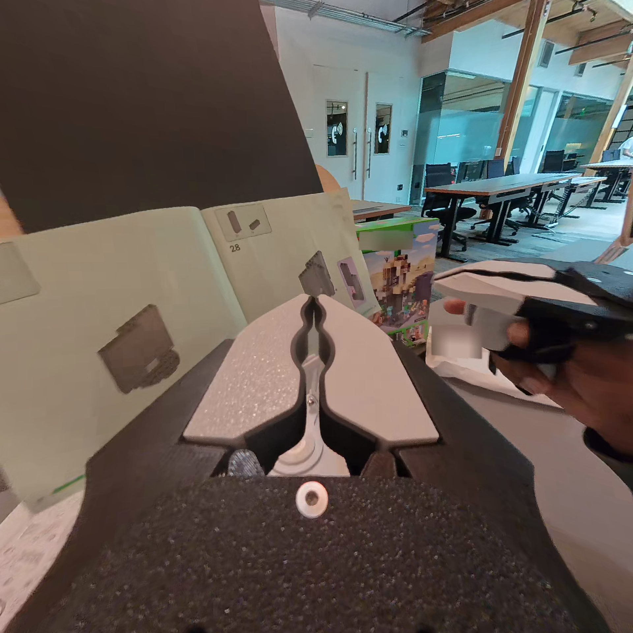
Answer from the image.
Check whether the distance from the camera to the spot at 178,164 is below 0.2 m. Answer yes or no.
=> No
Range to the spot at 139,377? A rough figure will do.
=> 0.21 m
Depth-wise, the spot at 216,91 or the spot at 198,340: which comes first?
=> The spot at 198,340
